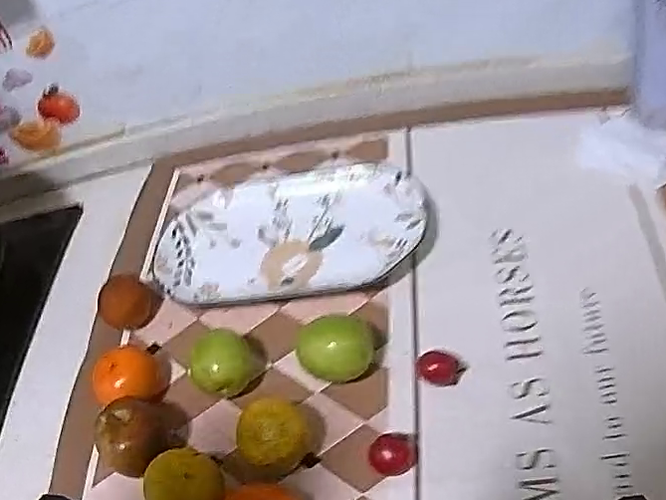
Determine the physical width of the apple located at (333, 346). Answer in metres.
roughly 0.064 m
